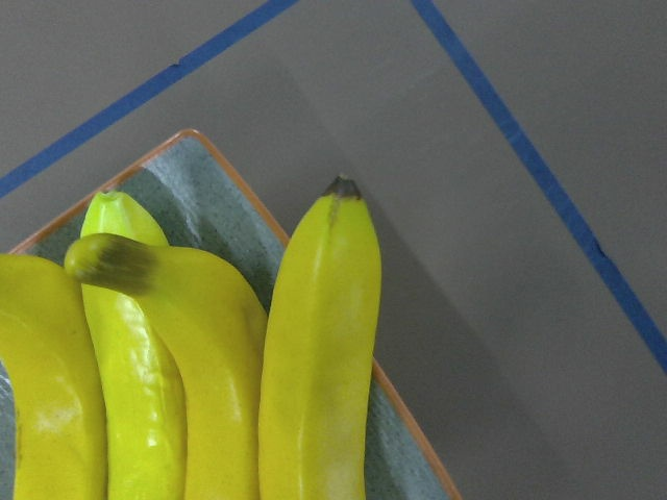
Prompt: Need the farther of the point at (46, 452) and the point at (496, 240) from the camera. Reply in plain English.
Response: Of the point at (46, 452) and the point at (496, 240), the one farther from the camera is the point at (496, 240).

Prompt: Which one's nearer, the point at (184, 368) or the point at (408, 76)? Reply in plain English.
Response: Of the point at (184, 368) and the point at (408, 76), the camera is closer to the point at (184, 368).

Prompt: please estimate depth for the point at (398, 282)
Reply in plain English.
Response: The range from the camera to the point at (398, 282) is 266mm.

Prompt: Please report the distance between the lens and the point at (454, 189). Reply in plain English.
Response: Relative to the camera, the point at (454, 189) sits at a depth of 267mm.

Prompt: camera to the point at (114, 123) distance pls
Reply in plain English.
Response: Measured from the camera, the point at (114, 123) is 278mm away.

